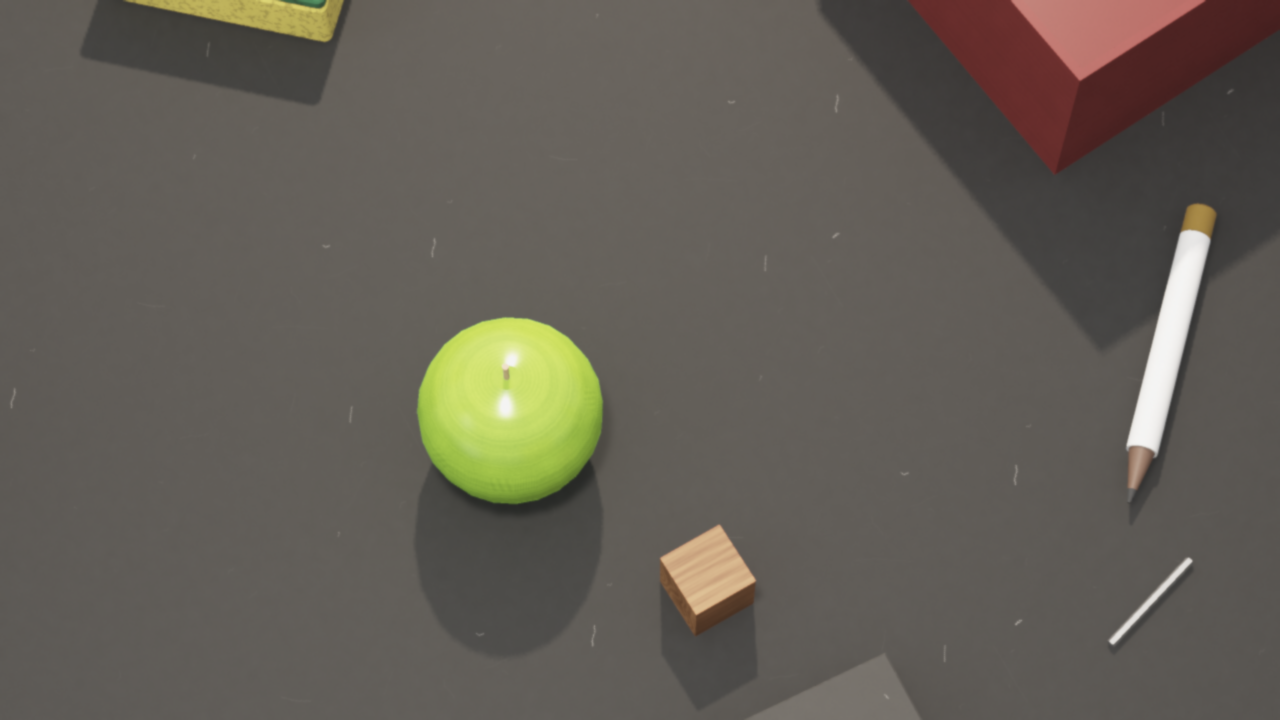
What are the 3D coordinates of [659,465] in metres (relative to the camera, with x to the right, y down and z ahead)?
(0.008, 0.041, 1.177)

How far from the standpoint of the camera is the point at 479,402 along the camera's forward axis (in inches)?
44.09

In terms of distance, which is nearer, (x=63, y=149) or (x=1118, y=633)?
(x=1118, y=633)

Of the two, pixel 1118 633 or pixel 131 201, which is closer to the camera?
pixel 1118 633

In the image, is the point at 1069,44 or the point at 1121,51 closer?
the point at 1121,51

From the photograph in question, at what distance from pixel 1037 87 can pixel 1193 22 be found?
2.55 inches

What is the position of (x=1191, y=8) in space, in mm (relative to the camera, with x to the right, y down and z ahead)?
(212, -135, 1166)

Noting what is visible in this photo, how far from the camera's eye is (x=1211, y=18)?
3.902 feet

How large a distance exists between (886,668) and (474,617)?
15.8 cm

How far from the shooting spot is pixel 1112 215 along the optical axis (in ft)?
4.00

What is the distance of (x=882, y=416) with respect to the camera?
1185 mm

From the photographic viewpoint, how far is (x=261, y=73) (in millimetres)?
1247

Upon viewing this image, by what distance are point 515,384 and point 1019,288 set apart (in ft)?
0.71

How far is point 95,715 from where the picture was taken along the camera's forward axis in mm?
1138

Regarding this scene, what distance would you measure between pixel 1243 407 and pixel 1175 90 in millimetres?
138

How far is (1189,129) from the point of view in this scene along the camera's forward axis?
1235 millimetres

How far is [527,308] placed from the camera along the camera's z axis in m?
1.20

